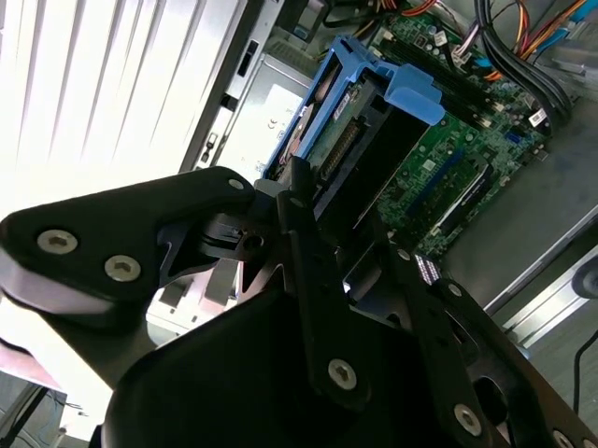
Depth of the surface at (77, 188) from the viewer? About 52.3 centimetres.
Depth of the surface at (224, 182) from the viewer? About 10.9 centimetres.
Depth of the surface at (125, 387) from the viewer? About 5.5 centimetres.
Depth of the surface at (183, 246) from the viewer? About 10.2 centimetres.
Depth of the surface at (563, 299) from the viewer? About 58.5 centimetres.
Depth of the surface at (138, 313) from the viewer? About 6.9 centimetres.
